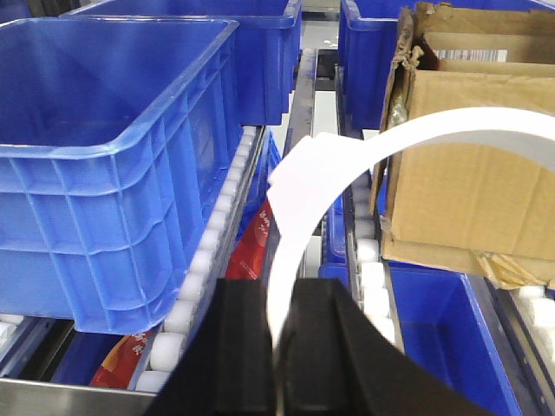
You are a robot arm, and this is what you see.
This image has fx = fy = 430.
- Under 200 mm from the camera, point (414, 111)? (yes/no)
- No
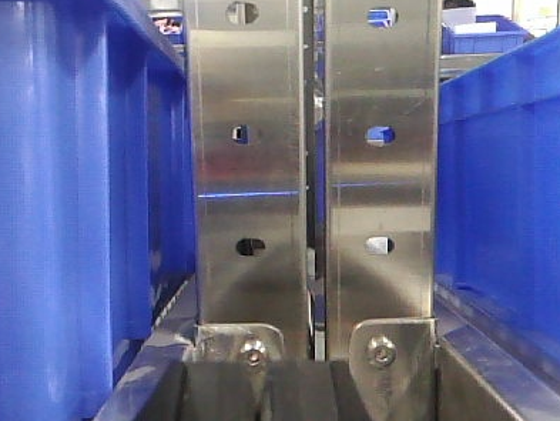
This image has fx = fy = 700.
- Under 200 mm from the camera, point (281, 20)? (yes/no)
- No
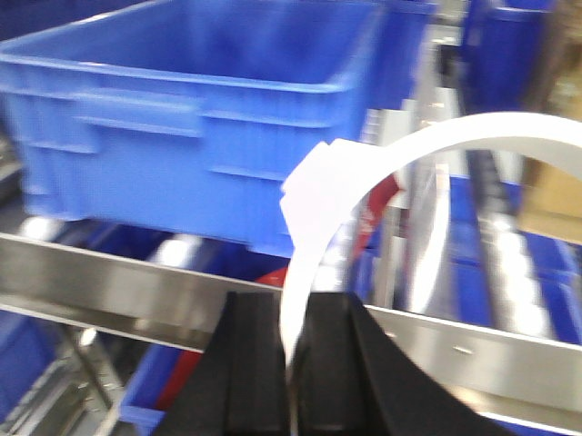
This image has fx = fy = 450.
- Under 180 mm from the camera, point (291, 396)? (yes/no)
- Yes
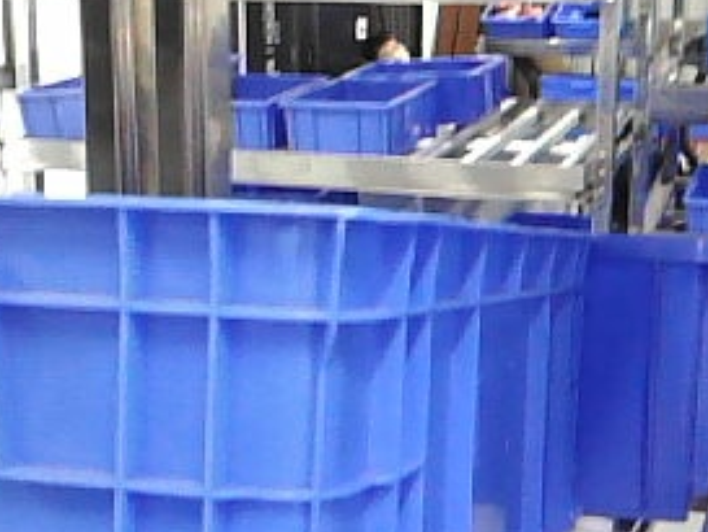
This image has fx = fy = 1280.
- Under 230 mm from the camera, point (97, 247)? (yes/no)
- No
